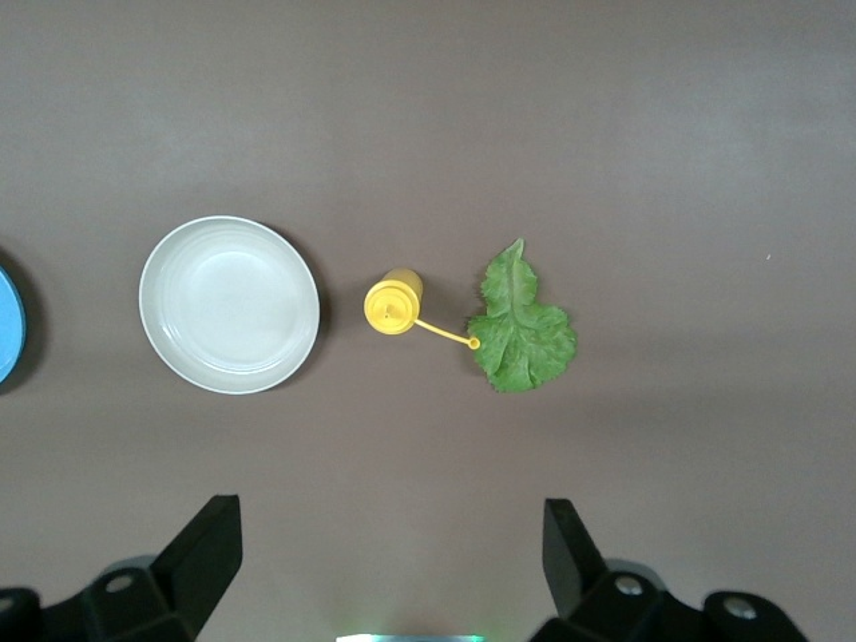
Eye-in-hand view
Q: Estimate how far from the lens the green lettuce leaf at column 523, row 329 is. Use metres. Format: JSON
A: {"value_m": 0.574}
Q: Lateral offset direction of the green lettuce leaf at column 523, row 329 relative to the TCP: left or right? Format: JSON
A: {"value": "right"}
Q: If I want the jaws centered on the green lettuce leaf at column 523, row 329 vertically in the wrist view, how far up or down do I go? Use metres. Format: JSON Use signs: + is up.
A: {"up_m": 0.005}
